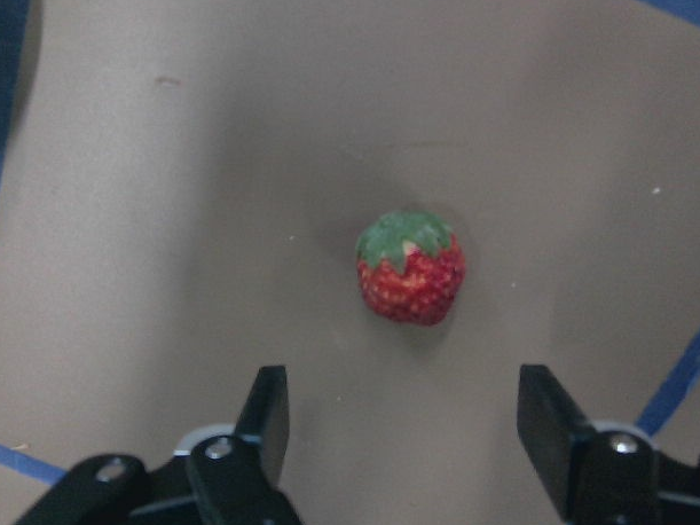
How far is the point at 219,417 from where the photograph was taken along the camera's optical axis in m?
0.200

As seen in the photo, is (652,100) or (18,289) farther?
(18,289)

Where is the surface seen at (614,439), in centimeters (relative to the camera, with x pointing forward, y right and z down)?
(10.8, 5.4, 3.6)

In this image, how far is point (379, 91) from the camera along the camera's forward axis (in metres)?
0.155

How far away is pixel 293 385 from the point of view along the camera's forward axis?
19.2 centimetres

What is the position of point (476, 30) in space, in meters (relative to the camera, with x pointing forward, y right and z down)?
(0.147, 0.035, -0.064)

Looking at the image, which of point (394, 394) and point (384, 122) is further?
point (394, 394)

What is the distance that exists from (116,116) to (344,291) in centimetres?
9.0

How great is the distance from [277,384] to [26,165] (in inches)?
4.40

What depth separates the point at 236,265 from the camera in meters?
0.179

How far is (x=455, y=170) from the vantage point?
0.160 meters

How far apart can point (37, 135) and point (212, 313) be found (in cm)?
7.9

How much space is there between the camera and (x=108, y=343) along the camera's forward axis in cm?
19.5

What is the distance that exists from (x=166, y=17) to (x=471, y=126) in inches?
3.68

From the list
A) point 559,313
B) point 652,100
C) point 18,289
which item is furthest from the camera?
point 18,289

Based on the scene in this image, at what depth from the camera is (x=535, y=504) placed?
0.646 ft

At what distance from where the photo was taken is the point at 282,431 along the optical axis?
0.487 ft

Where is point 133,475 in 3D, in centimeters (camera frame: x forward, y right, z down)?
(10.4, -4.2, 4.1)

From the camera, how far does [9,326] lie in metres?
0.197

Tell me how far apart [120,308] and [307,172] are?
84 millimetres

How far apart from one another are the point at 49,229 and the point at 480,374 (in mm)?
153

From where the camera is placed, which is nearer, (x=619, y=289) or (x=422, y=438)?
(x=619, y=289)

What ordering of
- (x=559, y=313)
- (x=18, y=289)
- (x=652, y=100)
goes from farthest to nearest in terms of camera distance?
1. (x=18, y=289)
2. (x=559, y=313)
3. (x=652, y=100)
